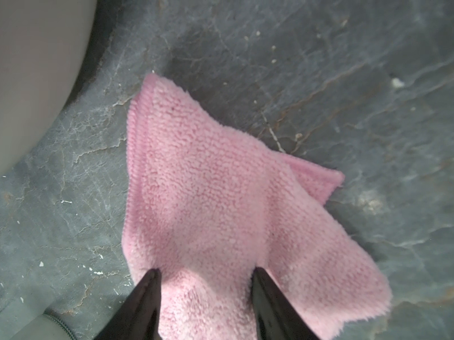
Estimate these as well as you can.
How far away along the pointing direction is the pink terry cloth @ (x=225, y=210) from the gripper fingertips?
~0.014 metres.
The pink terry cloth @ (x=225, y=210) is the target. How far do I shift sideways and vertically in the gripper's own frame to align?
0.009 metres right; 0.028 metres up.
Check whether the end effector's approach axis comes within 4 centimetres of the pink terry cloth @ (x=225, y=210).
Yes.
